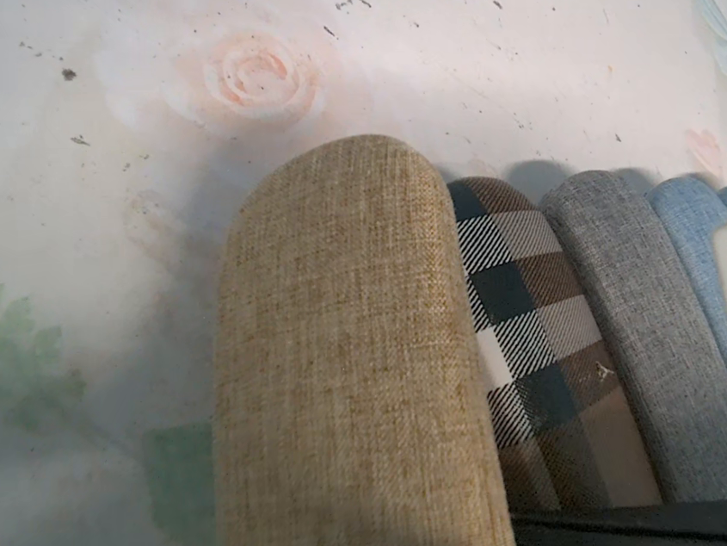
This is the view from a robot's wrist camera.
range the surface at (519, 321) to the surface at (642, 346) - 0.058 m
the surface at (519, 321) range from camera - 0.176 m
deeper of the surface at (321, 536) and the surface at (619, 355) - the surface at (619, 355)
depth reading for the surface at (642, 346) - 0.197 m
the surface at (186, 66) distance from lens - 0.200 m
